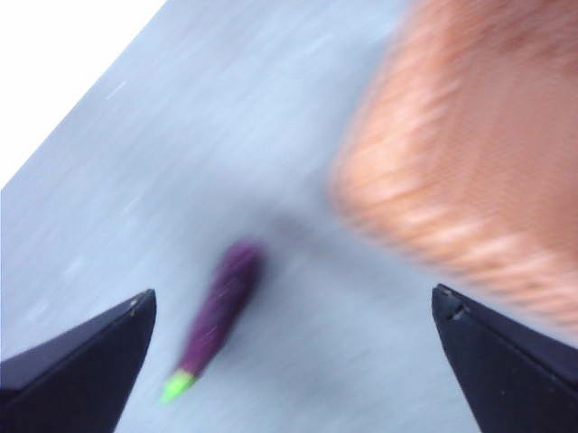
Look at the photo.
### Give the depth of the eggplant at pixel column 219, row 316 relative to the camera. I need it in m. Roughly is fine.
0.39 m

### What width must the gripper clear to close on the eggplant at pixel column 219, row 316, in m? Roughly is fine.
0.04 m

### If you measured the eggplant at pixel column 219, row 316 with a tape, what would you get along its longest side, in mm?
156 mm

